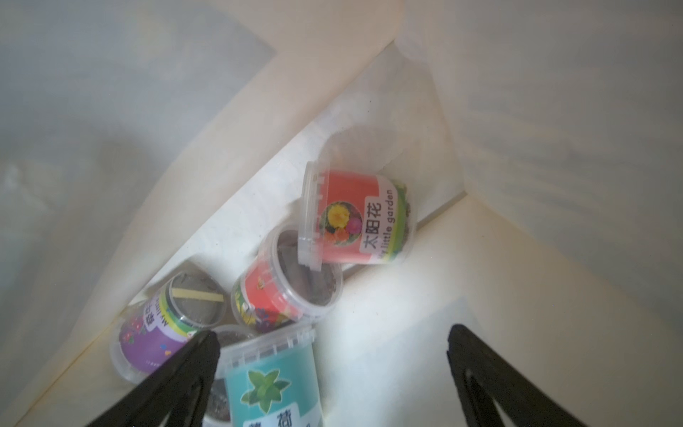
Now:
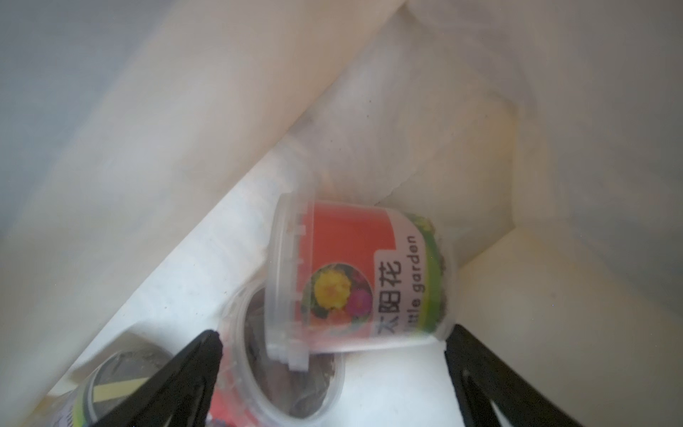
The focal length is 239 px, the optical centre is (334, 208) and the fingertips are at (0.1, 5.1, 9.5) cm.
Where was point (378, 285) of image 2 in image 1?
[366, 216]
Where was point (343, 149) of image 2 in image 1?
[350, 133]
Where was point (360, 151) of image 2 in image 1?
[362, 136]
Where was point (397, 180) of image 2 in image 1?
[388, 158]
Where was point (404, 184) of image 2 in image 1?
[393, 161]
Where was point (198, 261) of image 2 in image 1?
[243, 210]
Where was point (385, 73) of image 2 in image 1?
[381, 84]
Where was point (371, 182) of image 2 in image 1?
[370, 159]
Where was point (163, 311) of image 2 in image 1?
[214, 246]
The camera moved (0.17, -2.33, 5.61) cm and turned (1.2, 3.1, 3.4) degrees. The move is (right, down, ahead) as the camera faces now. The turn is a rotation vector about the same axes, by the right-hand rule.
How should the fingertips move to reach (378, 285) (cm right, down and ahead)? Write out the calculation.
In image 1: (366, 216)
Lens distortion: small
Corrected for the turn = (366, 216) rotated by (-1.2, -3.1, -3.4) degrees = (354, 219)
Parallax in y = 219 - 285 = -66 px
Pixels from centre = 219 - 208 = 11 px
Depth = (focal length * move down - pixels from centre * move ahead) / parallax = (239 * (-2.33) - 11 * 5.61) / (-66) = (-556.87 - 61.71) / (-66) = -618.58 / (-66) = 9.4 cm
Right of the camera ~ 1.7 cm
Down from the camera ~ 2.8 cm
From the fingertips = (right, down, depth) - fingertips = (1.7, 2.8, 9.4) - (0.1, 5.1, 9.5) = (1.6, -2.3, -0.1) cm
Would closing now pinch that exact spot? no
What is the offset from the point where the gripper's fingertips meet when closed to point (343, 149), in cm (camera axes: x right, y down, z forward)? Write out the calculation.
In image 1: (350, 133)
Lens distortion: small, but non-square pixels can throw off triangulation
Depth ~ 13.1 cm
Right of the camera ~ 0.5 cm
Down from the camera ~ -3.0 cm
From the fingertips = (right, down, depth) - fingertips = (0.5, -3.0, 13.1) - (0.1, 5.1, 9.5) = (0.4, -8.1, 3.6) cm
Would closing now pinch that exact spot? no
